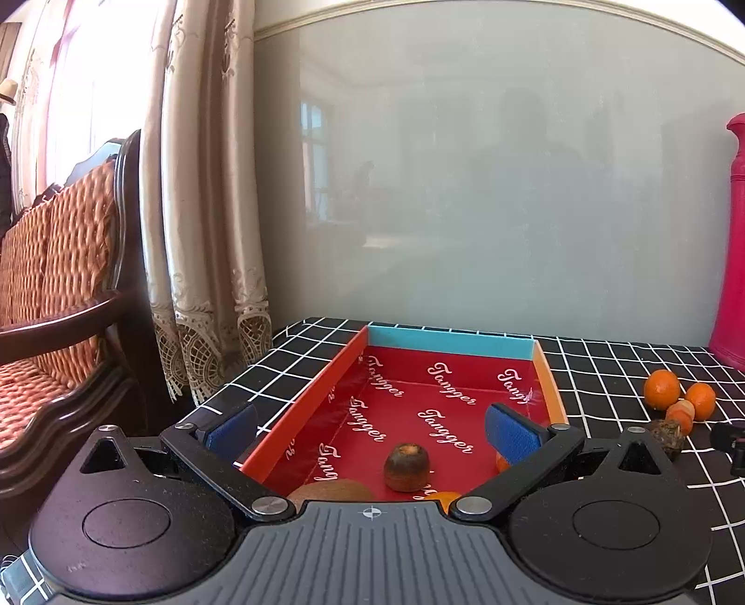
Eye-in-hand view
Suppose the frame gets spun around a half turn. Would the dark brown fruit near [407, 465] then be to the left or right of the orange fruit near [663, 385]? right
If the arm must stay on the far side of the dark brown fruit near [407, 465] from the orange fruit near [663, 385], which side of the dark brown fruit near [407, 465] should it be on, right or left? left
